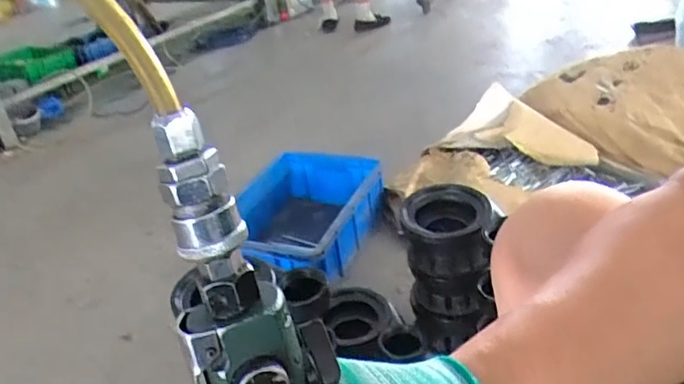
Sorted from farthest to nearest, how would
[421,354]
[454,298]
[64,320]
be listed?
[64,320] > [454,298] > [421,354]

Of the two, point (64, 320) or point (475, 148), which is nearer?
point (64, 320)

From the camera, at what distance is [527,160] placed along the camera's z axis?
1.33 m

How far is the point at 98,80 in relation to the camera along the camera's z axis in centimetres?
248.2

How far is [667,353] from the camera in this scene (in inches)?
12.11

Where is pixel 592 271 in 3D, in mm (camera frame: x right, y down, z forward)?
(143, 45, 317)

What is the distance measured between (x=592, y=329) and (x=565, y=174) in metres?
1.10

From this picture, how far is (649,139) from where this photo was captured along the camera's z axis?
4.040ft

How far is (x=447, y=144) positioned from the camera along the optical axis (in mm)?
1375

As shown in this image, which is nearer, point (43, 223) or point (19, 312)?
point (19, 312)

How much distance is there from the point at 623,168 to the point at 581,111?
0.17 metres

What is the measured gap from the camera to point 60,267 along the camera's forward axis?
1291 millimetres

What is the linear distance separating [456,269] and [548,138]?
54.1 centimetres

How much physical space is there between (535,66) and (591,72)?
0.78m

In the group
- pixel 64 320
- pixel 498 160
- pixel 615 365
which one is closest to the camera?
pixel 615 365

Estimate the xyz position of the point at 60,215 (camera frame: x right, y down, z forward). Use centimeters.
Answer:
(-70.5, 5.9, 139.0)

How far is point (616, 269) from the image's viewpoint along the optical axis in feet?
1.04

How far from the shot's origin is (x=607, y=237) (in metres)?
0.34

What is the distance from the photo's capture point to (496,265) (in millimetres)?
491

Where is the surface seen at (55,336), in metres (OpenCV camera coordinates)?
(-0.567, 0.285, 1.101)

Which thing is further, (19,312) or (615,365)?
(19,312)

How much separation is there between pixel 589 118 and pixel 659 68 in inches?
8.83

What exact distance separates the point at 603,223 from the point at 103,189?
1324 millimetres
